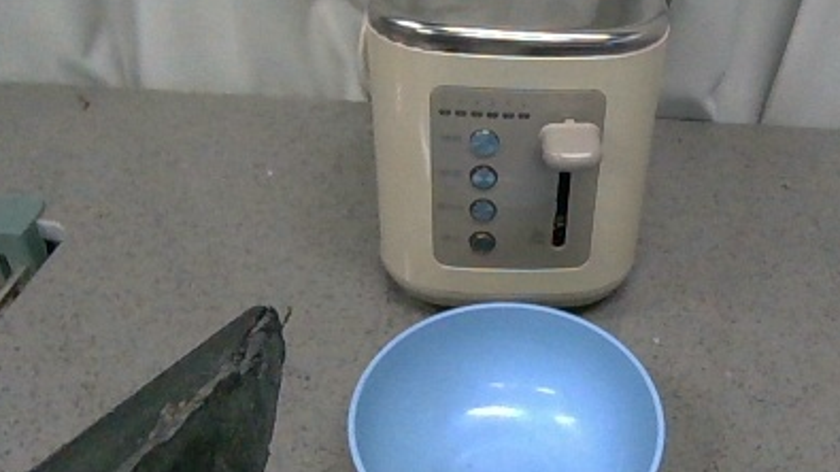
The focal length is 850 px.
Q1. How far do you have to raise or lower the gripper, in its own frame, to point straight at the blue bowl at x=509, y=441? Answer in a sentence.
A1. The up/down move of the end effector in its own frame that lines it up with the blue bowl at x=509, y=441 is 0.25 m down.

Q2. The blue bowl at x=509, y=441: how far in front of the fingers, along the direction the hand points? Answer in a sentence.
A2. Projected onto the approach axis, the distance from the fingertips to the blue bowl at x=509, y=441 comes to 0.22 m.

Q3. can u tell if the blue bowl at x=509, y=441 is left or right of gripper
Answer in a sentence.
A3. From the hand's current position, the blue bowl at x=509, y=441 is to the left.

